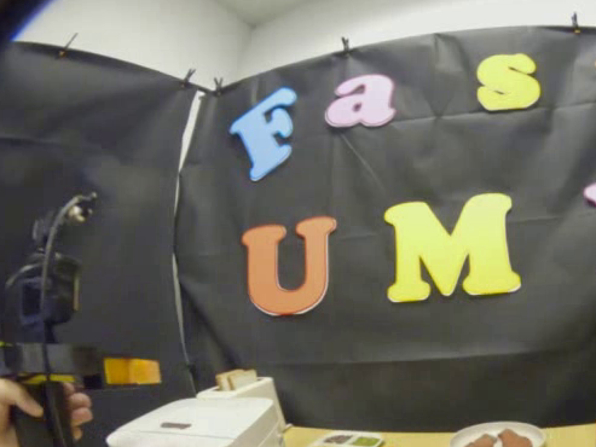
What depth does the camera see pixel x=258, y=233 at? Answer: Approximately 124.4 cm
Give me the direct distance from pixel x=305, y=297 to pixel x=354, y=285. Answer: Approximately 15.6 cm
Can you tell how far pixel x=534, y=319 is from the camera? Answer: Approximately 79.9 cm
Check whether the distance from the camera to pixel x=305, y=297 exceeds 200 cm. Answer: No
Give me the depth of pixel x=354, y=285. Answer: Approximately 107.6 cm
Estimate, in the real 3D scene, the distance from pixel x=300, y=371 to pixel x=279, y=377. Answer: Approximately 7.1 cm
